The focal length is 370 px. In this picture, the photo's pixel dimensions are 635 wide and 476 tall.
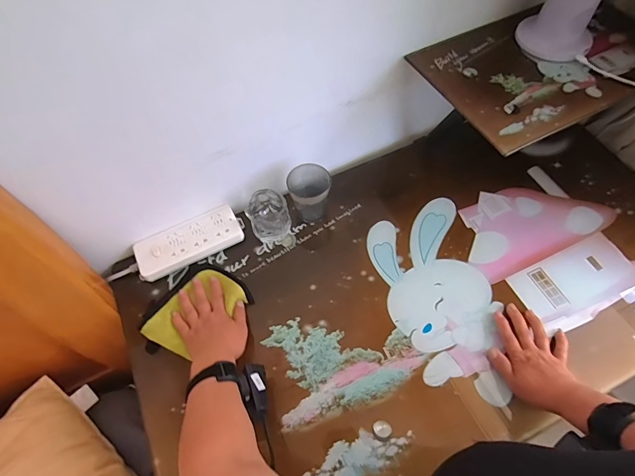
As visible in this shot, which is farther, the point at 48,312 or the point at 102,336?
the point at 102,336

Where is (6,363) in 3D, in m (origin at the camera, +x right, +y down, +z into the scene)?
(-0.548, 0.222, 0.659)

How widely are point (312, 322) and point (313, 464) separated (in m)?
0.202

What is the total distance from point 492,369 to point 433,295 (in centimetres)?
14.2

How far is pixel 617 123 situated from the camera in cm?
72.0

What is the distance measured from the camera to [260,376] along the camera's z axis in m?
0.505

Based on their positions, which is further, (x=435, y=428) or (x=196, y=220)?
(x=196, y=220)

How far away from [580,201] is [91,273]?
35.45 inches

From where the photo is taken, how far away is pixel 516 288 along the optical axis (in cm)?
64.4

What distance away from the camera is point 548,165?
0.764 m

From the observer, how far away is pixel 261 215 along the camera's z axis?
0.719 meters

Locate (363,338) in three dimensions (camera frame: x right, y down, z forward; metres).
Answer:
(0.074, 0.163, 0.607)

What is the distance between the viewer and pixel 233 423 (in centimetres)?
38.8

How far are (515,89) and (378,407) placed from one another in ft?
1.749

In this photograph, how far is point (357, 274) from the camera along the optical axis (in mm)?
662

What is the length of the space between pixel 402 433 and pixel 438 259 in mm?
293

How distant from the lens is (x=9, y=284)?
1.751ft

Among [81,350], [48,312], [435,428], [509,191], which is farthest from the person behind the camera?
[509,191]

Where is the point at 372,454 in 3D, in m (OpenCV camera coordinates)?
(0.078, 0.307, 0.529)

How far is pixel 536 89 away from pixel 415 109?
229 millimetres

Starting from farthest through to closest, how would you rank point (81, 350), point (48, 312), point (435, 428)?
point (81, 350)
point (48, 312)
point (435, 428)

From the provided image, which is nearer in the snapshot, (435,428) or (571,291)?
(435,428)

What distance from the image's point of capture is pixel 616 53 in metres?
0.604
